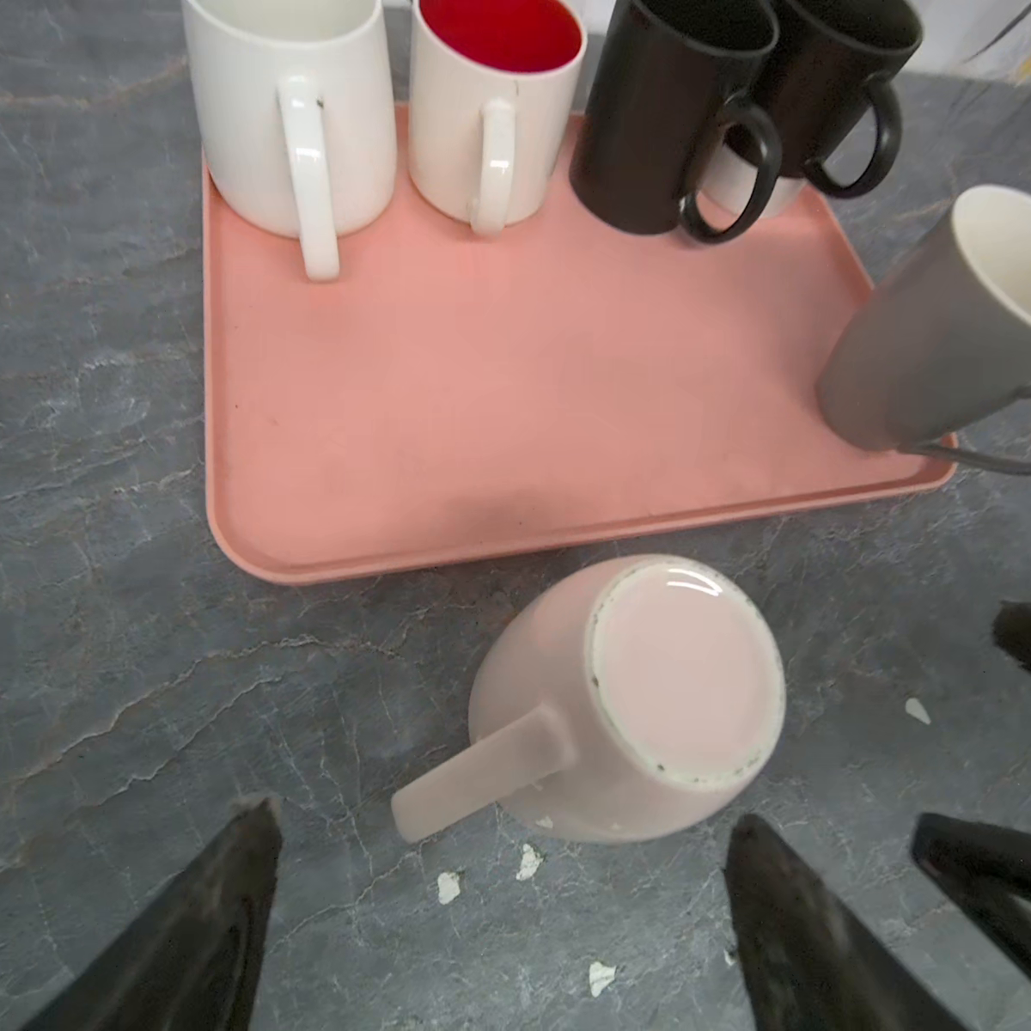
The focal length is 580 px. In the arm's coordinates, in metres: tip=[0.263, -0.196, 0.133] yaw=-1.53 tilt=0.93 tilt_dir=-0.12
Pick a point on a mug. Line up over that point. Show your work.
Mug: at (649, 705)
Spot straight below the gripper: (440, 828)
Offset right in the picture ≈ 0.041 m
Offset up in the picture ≈ 0.024 m
Picture right, in the arm's axes = (cos(yaw), sin(yaw)) = (cos(-1.53), sin(-1.53)) = (0.041, -0.999)
Picture up, in the arm's axes = (-sin(yaw), cos(yaw)) = (0.999, 0.041)
Move = offset right * picture right + offset up * picture up = 0.041 * (0.041, -0.999) + 0.024 * (0.999, 0.041) = (0.026, -0.040) m
Target = tip + move = (0.263, -0.196) + (0.026, -0.040) = (0.289, -0.236) m
Length of the move = sqrt(0.026^2 + (-0.040)^2) = 0.048 m
Already lined up (within 0.02 m)? 0.048 >= 0.02, so no
